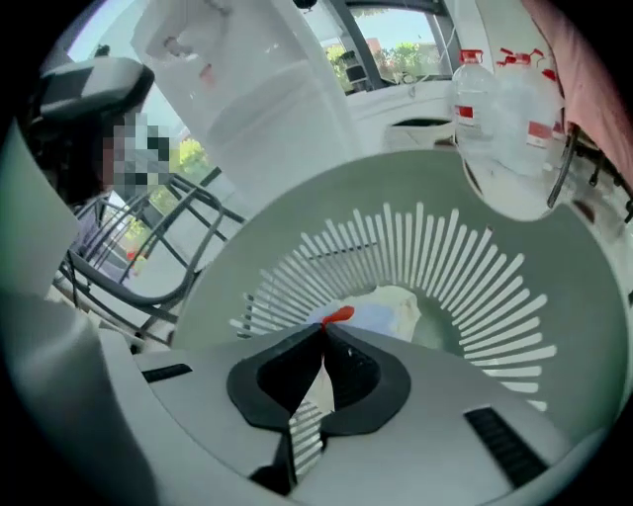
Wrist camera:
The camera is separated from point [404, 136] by forty-five centimetres.
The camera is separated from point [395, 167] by fourteen centimetres.
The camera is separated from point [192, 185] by forty-two centimetres.
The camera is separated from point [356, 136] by twenty-three centimetres.
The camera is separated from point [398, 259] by twenty-five centimetres.
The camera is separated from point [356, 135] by twenty-two centimetres.
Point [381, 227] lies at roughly twenty-one centimetres from the camera.
